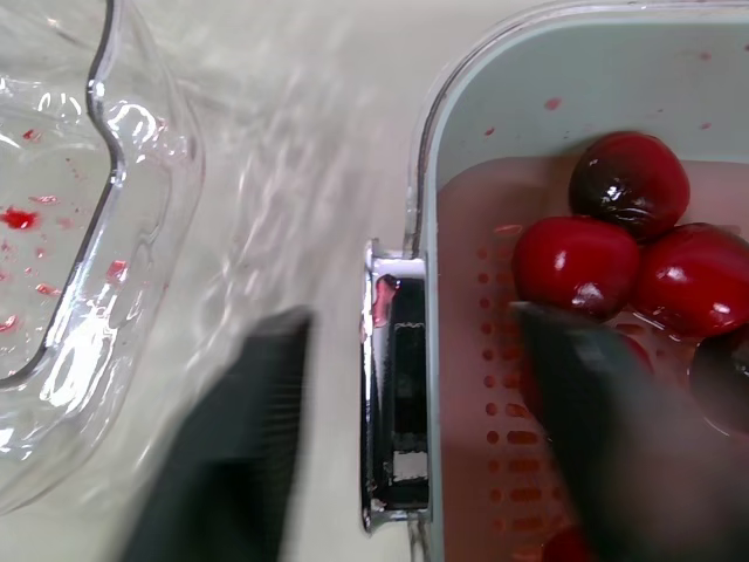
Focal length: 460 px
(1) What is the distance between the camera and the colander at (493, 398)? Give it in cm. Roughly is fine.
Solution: Depth: 12 centimetres.
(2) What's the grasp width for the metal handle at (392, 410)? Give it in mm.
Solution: Roughly 12 millimetres.
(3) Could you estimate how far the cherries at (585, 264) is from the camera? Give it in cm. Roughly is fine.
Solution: 12 centimetres, roughly.
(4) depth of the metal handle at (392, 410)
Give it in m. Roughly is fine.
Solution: Roughly 0.08 metres from the viewpoint.
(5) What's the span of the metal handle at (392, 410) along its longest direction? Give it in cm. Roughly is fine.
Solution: It's about 5 centimetres long.
